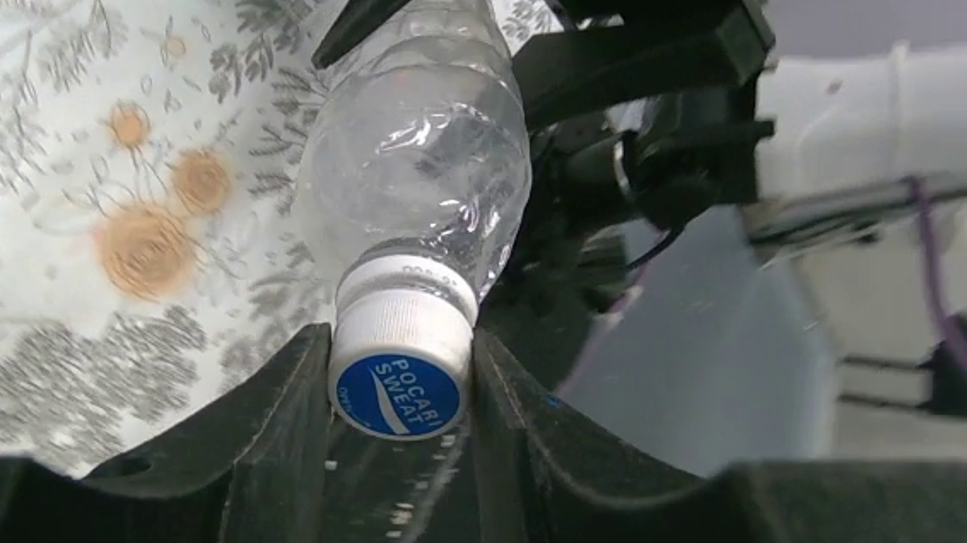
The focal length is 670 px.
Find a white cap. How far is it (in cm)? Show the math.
Position in the image: (407, 309)
Opposite edges: (392, 437), (412, 257)
Span in pixels = √((412 - 392)² + (437 - 257)²) = 181 px
Real span ≈ 3.7 cm
Depth = focal length · real span / span in pixels = 670 · 3.7 / 181 = 13.7 cm
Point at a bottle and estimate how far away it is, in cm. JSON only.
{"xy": [414, 171], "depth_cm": 15.8}
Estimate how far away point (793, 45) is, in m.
0.626
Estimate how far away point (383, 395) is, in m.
0.131
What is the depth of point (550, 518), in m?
0.064
